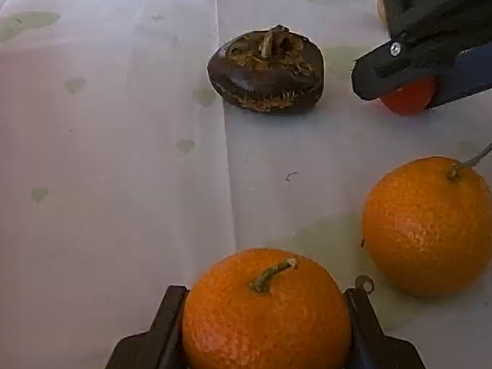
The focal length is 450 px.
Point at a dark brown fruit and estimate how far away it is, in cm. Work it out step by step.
Location: (269, 70)
Edge pixels: (207, 69), (323, 69)
Span in the image = 323 - 207 = 116 px
True span ≈ 4.9 cm
Distance = focal length × true span / span in the image = 450 × 4.9 / 116 = 19.0 cm
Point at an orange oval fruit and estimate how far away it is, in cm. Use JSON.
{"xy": [265, 318], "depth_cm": 8.8}
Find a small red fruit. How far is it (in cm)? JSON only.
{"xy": [407, 100], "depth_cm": 18.2}
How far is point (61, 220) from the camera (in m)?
0.14
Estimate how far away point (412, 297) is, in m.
0.13
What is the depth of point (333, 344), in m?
0.09
